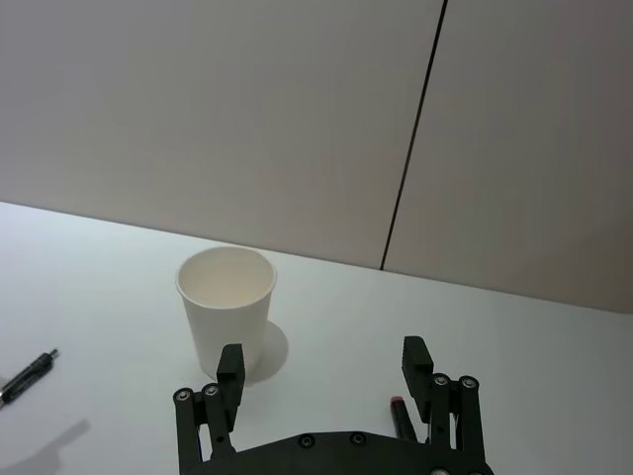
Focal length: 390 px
Locate a pen with one point. Return JSON.
Answer: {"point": [400, 408]}
Give me the direct distance from point (494, 104) to point (202, 86). Report lengths in cm. Return JSON.
Answer: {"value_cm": 32.9}
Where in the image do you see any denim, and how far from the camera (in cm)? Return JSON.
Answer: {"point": null, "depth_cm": null}
